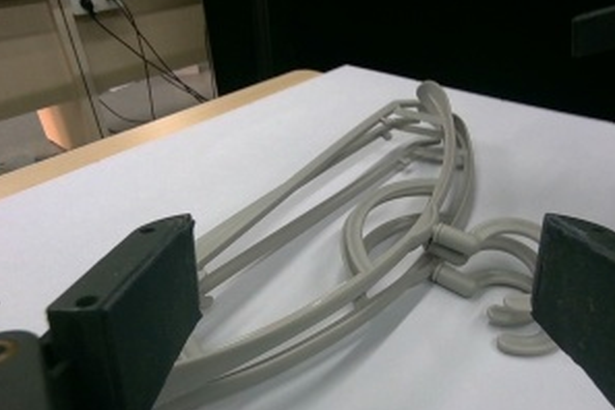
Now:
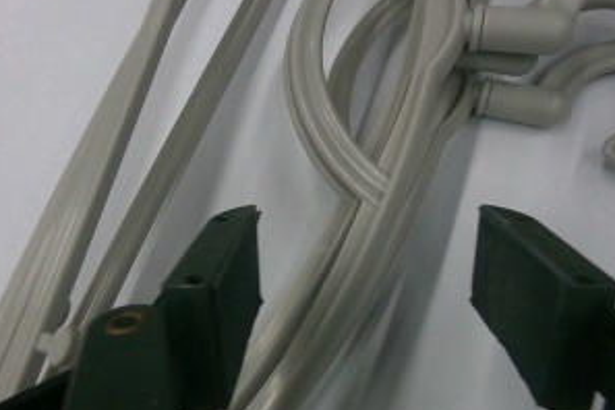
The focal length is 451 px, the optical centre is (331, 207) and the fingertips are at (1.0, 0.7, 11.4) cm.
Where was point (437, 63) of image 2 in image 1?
[415, 237]
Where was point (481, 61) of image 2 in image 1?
[438, 250]
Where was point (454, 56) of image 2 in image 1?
[424, 238]
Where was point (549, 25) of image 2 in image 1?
[469, 240]
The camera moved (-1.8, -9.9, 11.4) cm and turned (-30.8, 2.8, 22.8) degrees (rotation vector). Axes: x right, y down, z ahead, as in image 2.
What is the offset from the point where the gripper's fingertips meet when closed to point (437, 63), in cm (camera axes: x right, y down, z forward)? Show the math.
Same point in image 1: (415, 237)
Lens distortion: small
Without the rotation = (415, 237) rotated by (30.8, -2.8, -22.8) degrees = (355, -52)
Parallax in y = -52 − 63 = -115 px
Pixels from centre = -52 − 207 = -259 px
Depth = (focal length × move down − pixels from centre × move ahead) / parallax = (451 × (-9.9) − (-259) × 11.4) / (-115) = (-4464.9 − (-2952.6)) / (-115) = -1512.3 / (-115) = 13.2 cm
Right of the camera = (x − centre x) × depth / focal length = (437 − 331) × 13.2 / 451 = 3.1 cm
Down from the camera = (y − centre y) × depth / focal length = (63 − 207) × 13.2 / 451 = -4.2 cm
Offset = (right, down, depth) − fingertips = (3.1, -4.2, 13.2) − (1.0, 0.7, 11.4) = (2.1, -4.9, 1.8) cm
Between the fingers? no
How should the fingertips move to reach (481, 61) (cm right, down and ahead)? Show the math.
Same point in image 1: (438, 250)
Lens distortion: small
Without the rotation = (438, 250) rotated by (30.8, -2.8, -22.8) degrees = (384, -47)
Parallax in y = -47 − 61 = -108 px
Pixels from centre = -47 − 207 = -254 px
Depth = (focal length × move down − pixels from centre × move ahead) / parallax = (451 × (-9.9) − (-254) × 11.4) / (-108) = (-4464.9 − (-2895.6)) / (-108) = -1569.3 / (-108) = 14.5 cm
Right of the camera = (x − centre x) × depth / focal length = (481 − 331) × 14.5 / 451 = 4.8 cm
Down from the camera = (y − centre y) × depth / focal length = (61 − 207) × 14.5 / 451 = -4.7 cm
Offset = (right, down, depth) − fingertips = (4.8, -4.7, 14.5) − (1.0, 0.7, 11.4) = (3.8, -5.4, 3.1) cm
Between the fingers? no
